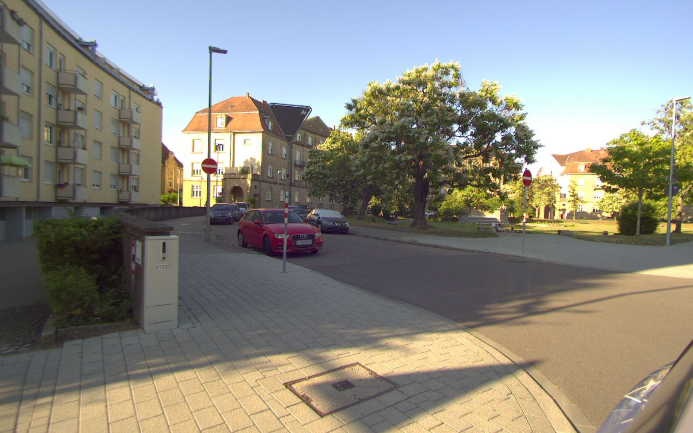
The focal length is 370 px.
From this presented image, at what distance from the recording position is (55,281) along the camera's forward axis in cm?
406

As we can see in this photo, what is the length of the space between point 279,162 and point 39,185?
45.8m

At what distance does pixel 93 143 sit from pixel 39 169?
9243mm

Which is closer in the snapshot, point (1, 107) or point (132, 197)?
point (1, 107)

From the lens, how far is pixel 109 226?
5.63m

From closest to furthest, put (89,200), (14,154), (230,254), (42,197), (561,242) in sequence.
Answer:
(230,254), (561,242), (14,154), (42,197), (89,200)

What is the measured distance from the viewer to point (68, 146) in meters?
27.9

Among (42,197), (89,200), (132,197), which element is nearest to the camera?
(42,197)

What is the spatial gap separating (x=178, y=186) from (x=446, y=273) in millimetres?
80251

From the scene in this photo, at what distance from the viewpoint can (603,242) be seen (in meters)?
16.8

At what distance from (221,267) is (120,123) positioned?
3974 cm

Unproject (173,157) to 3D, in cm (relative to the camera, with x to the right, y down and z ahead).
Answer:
(-3713, -1227, 7873)

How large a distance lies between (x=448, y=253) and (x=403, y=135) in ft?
29.1

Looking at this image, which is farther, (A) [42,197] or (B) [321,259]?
(A) [42,197]

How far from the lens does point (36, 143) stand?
25.1m

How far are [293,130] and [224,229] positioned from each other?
49.8 feet

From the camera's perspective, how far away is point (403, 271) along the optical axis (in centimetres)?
877

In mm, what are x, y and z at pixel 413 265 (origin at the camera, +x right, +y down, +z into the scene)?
(1727, 1206, 9578)

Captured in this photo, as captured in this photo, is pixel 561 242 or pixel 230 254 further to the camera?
pixel 561 242

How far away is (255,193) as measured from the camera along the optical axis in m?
63.1

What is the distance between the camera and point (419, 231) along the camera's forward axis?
21261 mm

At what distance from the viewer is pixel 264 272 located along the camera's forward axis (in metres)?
7.43

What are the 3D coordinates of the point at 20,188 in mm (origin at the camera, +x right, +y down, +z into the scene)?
(-20933, -1758, 23381)
